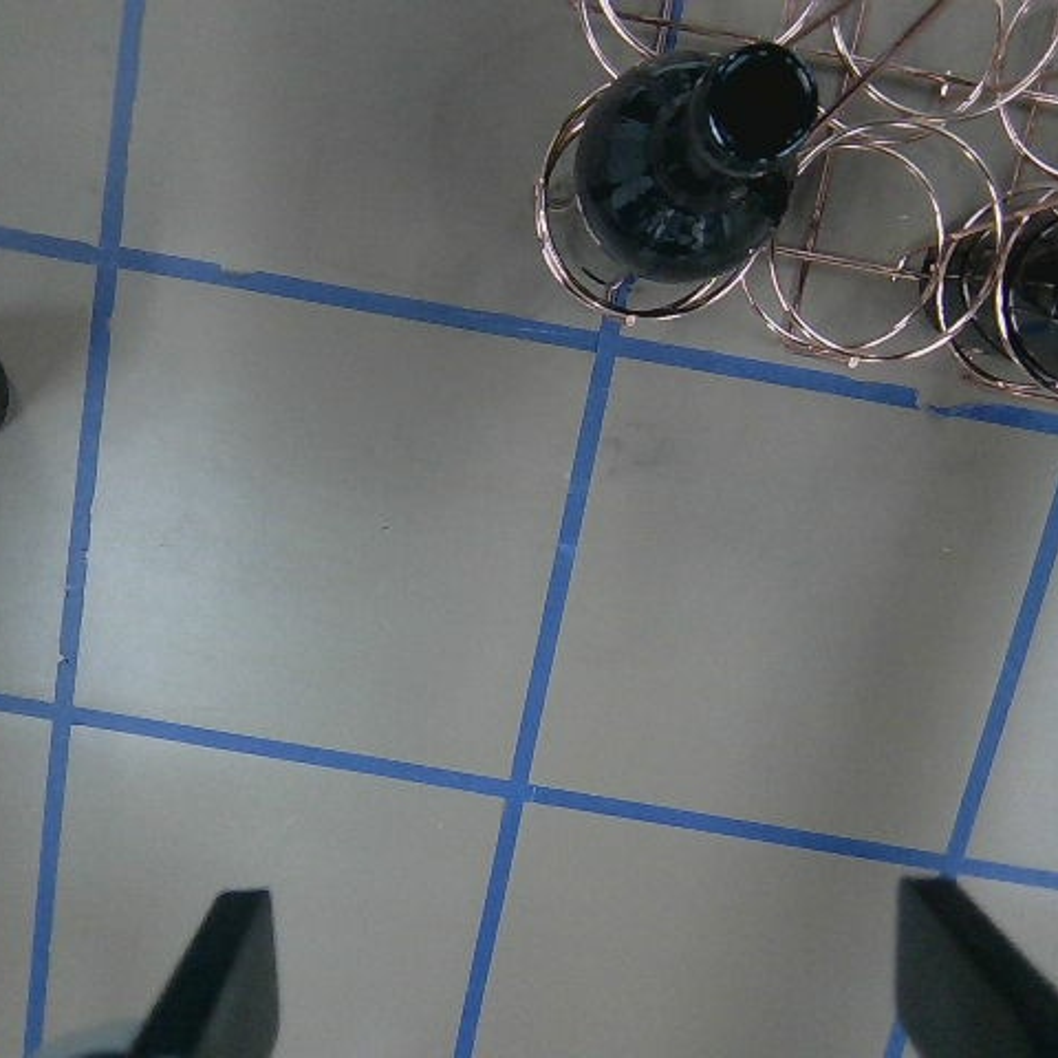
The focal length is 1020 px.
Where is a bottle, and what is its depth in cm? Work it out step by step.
Position in the image: (682, 186)
Opposite edges: (696, 54), (696, 278)
Apparent size = 278 - 54 = 224 px
Physical size ~ 6.7 cm
Depth = focal length * physical size / apparent size = 1020 * 6.7 / 224 = 30.5 cm
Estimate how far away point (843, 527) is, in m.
0.508
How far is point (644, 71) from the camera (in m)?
0.317
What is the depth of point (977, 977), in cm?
12.0
